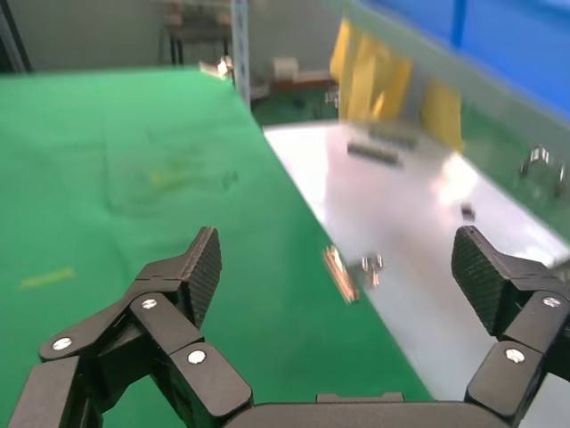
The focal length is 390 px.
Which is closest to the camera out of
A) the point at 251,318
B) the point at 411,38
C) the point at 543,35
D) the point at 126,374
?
the point at 126,374

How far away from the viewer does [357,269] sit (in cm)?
45.5

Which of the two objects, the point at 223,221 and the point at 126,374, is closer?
the point at 126,374

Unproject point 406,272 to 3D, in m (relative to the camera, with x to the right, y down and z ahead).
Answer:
(0.181, 0.087, 0.564)

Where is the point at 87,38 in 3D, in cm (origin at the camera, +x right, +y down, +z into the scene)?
(-100.9, -90.1, 208.0)

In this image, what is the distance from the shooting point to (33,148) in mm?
616

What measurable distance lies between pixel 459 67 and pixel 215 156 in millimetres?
444

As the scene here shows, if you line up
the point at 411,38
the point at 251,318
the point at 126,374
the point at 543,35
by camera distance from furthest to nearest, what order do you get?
1. the point at 251,318
2. the point at 411,38
3. the point at 543,35
4. the point at 126,374

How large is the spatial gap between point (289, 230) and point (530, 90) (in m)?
0.340

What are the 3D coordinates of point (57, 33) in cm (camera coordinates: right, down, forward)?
(-112.9, -90.0, 202.8)

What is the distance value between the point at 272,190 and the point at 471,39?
0.370 metres

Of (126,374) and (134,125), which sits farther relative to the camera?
(134,125)

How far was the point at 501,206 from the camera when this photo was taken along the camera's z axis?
0.700 meters

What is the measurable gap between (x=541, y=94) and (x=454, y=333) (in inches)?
14.50

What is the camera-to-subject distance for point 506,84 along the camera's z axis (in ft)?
0.721

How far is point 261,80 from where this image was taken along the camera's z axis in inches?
96.35

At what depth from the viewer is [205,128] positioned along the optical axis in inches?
27.29

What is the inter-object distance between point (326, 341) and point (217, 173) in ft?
1.042

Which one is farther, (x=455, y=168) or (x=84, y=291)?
(x=455, y=168)

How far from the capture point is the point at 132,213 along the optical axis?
0.519m

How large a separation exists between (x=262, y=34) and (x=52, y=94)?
5.875 feet

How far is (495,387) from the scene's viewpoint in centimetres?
7.0

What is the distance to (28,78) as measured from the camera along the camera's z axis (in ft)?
2.592
